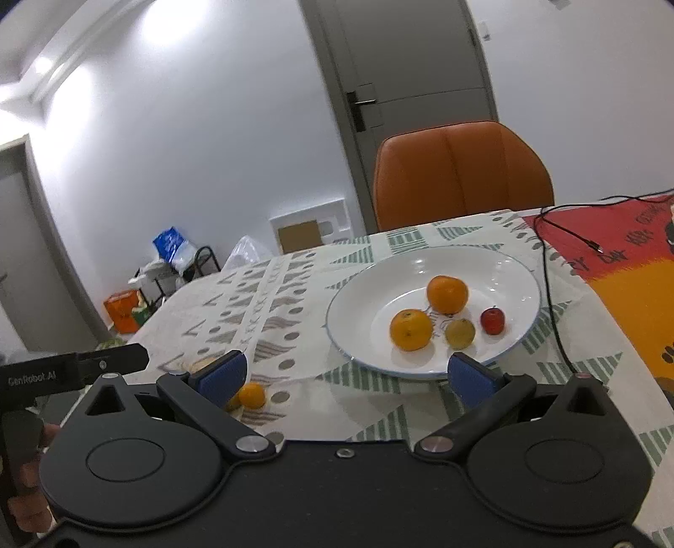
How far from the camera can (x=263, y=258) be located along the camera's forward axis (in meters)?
1.75

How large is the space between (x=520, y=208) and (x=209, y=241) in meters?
1.82

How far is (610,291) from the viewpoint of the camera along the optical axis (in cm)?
26.1

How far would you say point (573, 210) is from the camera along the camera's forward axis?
0.46 meters

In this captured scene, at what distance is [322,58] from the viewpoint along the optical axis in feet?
4.54

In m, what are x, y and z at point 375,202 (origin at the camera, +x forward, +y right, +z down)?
(0.708, 0.069, -0.175)

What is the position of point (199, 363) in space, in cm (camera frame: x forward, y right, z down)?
(34.2, -17.7, 10.3)

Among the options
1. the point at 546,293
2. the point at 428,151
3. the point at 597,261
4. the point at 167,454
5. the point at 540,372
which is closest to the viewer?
the point at 167,454

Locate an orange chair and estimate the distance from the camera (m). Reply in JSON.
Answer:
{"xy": [459, 177], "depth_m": 0.755}

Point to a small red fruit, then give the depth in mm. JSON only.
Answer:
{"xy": [492, 321], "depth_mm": 255}

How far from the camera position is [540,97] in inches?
37.23

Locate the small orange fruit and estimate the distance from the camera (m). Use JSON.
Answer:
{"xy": [252, 395], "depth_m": 0.262}

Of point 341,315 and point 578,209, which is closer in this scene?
point 341,315

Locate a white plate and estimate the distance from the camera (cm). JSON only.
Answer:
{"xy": [514, 278], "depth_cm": 28.4}

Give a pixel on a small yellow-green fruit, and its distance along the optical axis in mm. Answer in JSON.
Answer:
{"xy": [459, 333], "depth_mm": 259}

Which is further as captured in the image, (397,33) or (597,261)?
(397,33)

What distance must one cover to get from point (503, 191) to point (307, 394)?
72.1 cm

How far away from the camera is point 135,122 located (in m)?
1.56

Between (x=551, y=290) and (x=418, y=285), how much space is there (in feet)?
0.50

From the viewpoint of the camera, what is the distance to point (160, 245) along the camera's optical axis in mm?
1726

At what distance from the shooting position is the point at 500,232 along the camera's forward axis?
0.44m

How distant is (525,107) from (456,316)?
1.35 meters
